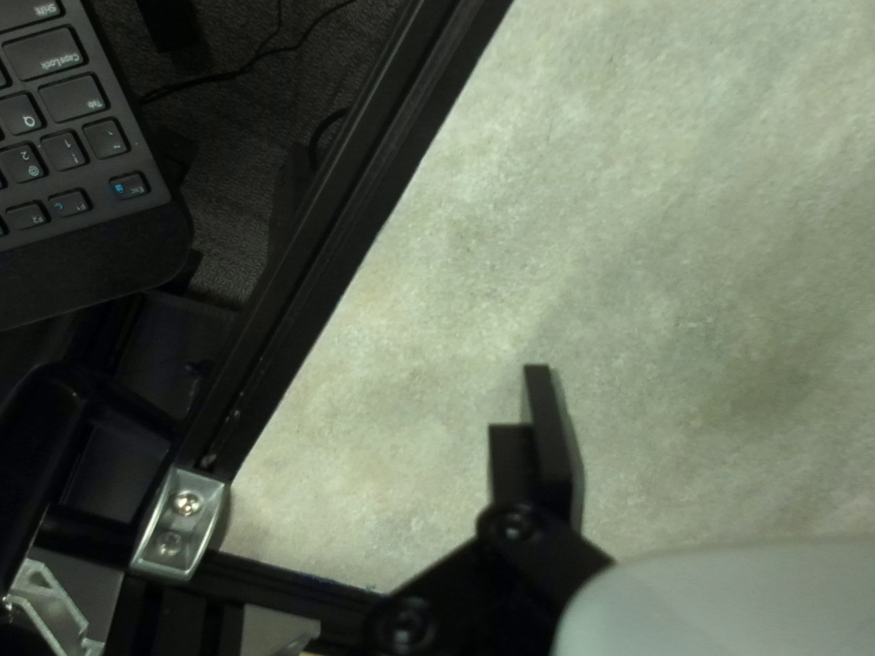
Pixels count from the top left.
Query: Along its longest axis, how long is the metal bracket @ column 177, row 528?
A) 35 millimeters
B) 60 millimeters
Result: A) 35 millimeters
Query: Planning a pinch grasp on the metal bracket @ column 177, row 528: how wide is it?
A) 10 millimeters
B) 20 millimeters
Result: B) 20 millimeters
